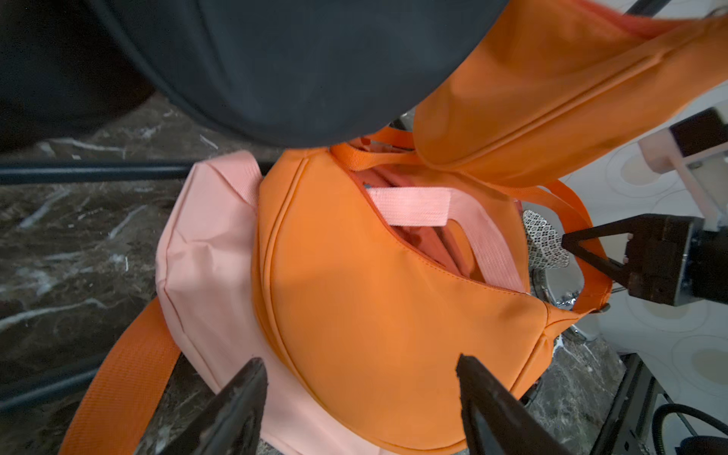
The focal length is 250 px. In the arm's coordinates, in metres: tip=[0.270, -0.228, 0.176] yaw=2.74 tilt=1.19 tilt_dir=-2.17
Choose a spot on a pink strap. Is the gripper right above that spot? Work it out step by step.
Pink strap: at (409, 206)
Spot straight below the gripper: (286, 405)
Error right in the image: about 0.094 m
Error up in the image: about 0.175 m
Image right, in the arm's axes = (cos(yaw), sin(yaw)) = (cos(2.74), sin(2.74)) = (-0.920, 0.391)
Image up, in the arm's axes = (-sin(yaw), cos(yaw)) = (-0.391, -0.920)
Move = error right * image right + error up * image up = 0.094 * (-0.920, 0.391) + 0.175 * (-0.391, -0.920) = (-0.155, -0.124) m
Target = tip + move = (0.270, -0.228) + (-0.155, -0.124) = (0.115, -0.352) m
Distance to move = sqrt((-0.155)^2 + (-0.124)^2) = 0.198 m
Lined up (within 0.02 m)? 0.198 >= 0.02, so no
